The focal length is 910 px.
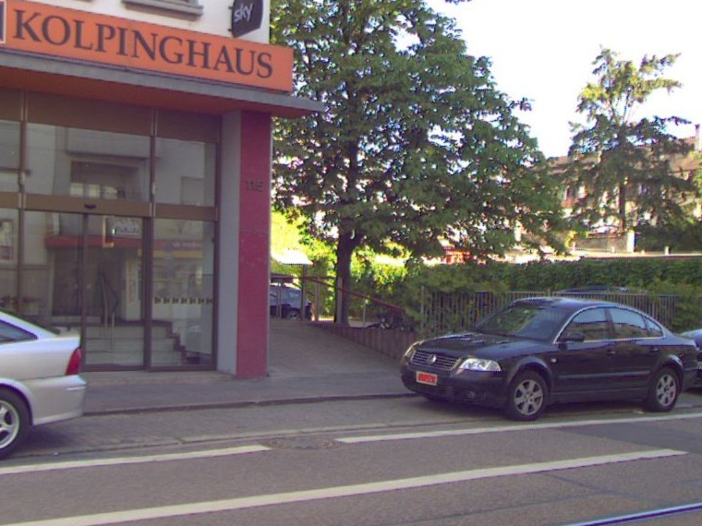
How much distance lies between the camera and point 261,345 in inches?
540

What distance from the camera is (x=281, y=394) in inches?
460

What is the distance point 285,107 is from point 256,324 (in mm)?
3158

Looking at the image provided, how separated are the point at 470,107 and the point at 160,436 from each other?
34.4 ft

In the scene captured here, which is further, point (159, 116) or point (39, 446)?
point (159, 116)

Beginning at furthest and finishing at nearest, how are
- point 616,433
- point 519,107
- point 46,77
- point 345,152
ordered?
point 345,152 → point 519,107 → point 46,77 → point 616,433

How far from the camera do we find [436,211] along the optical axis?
53.1ft

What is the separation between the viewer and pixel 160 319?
15.6 m

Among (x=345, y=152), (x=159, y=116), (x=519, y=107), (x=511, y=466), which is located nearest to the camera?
(x=511, y=466)

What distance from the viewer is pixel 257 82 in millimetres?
12945

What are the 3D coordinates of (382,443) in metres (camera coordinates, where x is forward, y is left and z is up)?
(8.97, -0.29, -1.70)

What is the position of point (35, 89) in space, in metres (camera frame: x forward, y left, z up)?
(12.12, 4.33, 2.28)

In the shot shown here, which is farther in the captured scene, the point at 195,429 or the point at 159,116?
the point at 159,116

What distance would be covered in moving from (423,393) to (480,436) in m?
2.73

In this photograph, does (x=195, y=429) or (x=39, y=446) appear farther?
(x=195, y=429)

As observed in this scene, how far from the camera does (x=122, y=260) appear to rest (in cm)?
1695

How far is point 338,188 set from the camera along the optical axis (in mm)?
17282

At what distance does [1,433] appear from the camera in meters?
7.76

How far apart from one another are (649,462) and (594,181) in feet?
199

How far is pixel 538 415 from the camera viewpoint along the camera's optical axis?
38.2 feet

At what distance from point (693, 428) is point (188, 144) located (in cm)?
854

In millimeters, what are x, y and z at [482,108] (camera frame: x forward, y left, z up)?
(18245, -2515, 2901)

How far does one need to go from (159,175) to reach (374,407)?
6614 millimetres
